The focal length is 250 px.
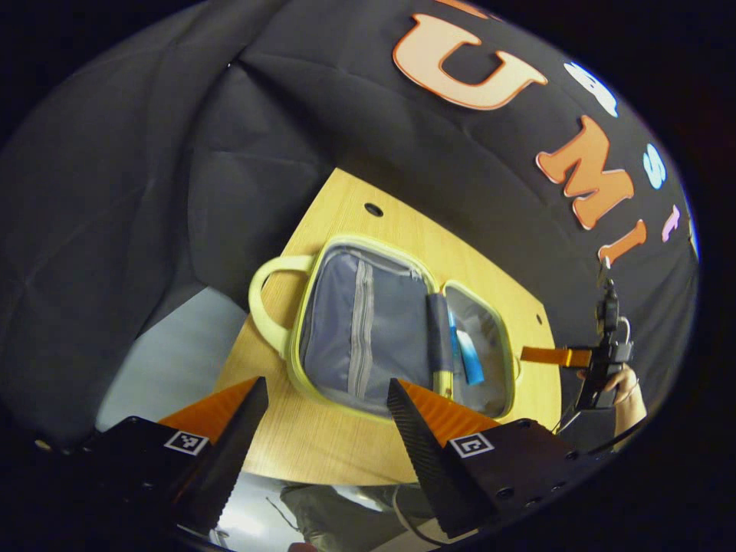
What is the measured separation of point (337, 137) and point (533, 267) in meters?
0.89

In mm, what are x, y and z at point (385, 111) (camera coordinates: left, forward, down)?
(-63, 477, -457)

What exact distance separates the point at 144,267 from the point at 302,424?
0.71 metres

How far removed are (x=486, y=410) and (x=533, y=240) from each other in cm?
66.3

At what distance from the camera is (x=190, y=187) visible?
1.806ft

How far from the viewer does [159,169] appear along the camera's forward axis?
371mm

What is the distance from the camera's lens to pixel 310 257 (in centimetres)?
36.9

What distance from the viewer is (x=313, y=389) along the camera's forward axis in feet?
0.77

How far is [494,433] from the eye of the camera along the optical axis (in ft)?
0.23

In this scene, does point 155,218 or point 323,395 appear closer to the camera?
point 323,395

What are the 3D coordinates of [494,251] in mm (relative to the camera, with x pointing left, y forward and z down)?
(-485, 847, -104)

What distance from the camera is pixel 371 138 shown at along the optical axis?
560 mm

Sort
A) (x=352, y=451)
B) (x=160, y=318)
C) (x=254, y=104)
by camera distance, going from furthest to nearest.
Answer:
(x=160, y=318) > (x=254, y=104) > (x=352, y=451)

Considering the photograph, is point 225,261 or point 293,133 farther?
point 225,261

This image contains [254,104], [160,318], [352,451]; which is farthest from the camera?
[160,318]

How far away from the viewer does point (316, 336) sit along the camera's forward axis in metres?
0.30

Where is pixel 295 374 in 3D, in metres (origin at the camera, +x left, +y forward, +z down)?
(0.072, 0.227, 0.117)

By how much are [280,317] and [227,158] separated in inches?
23.10

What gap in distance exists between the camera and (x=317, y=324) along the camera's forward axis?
12.36 inches

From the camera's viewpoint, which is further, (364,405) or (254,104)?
(254,104)

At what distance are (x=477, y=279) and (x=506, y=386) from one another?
0.42 m

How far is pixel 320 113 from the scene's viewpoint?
49.7 cm

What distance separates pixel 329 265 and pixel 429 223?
520 millimetres
